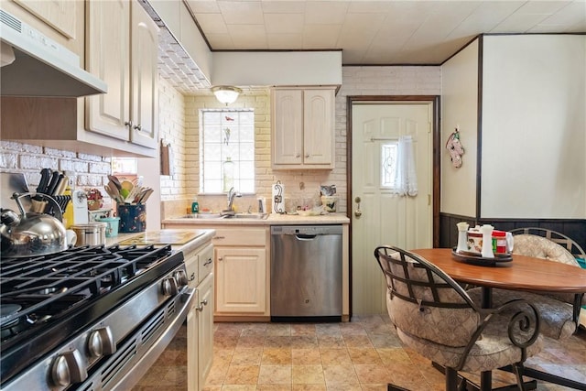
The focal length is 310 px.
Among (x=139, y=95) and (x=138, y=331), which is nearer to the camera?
(x=138, y=331)

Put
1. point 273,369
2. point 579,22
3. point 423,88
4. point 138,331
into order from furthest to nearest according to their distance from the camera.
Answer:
point 423,88
point 579,22
point 273,369
point 138,331

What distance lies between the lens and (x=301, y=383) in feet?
6.34

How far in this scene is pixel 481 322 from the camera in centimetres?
132

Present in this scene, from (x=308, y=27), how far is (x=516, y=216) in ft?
7.78

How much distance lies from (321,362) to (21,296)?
1.93 metres

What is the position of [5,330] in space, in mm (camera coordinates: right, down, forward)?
(-506, 237, 552)

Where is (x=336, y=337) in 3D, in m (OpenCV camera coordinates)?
(0.35, 1.15, 2.54)

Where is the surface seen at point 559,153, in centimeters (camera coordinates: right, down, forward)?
(223, -35, 262)

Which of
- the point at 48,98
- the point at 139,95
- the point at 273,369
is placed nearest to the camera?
the point at 48,98

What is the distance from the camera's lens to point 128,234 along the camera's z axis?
5.86 feet

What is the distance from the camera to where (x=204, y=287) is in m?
1.77

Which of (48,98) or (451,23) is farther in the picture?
(451,23)

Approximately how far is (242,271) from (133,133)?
1.57m

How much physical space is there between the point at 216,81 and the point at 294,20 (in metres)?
0.96

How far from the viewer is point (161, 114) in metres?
2.73

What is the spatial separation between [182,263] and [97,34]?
986 mm

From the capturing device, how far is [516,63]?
2.64m

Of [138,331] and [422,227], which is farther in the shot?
[422,227]

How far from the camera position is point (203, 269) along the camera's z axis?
5.77 ft

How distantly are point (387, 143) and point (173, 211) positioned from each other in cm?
227

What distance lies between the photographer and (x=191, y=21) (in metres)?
2.42

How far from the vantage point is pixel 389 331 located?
2.71 m
